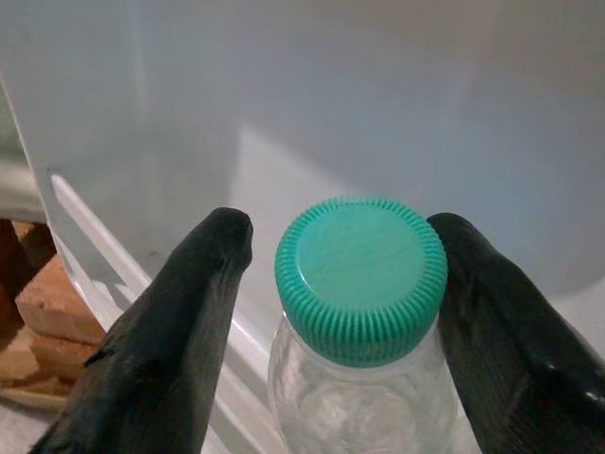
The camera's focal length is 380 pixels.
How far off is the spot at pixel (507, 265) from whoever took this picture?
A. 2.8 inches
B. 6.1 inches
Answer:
A. 2.8 inches
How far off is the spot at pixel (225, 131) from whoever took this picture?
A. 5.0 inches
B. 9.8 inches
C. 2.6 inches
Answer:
B. 9.8 inches
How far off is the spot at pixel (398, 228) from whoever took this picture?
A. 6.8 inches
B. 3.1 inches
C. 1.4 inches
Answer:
B. 3.1 inches
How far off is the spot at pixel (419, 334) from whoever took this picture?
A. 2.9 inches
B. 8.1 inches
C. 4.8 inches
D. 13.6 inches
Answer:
A. 2.9 inches
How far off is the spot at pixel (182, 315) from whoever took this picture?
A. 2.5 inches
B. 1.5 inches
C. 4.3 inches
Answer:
A. 2.5 inches
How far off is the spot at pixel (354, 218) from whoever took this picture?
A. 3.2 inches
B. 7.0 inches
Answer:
A. 3.2 inches
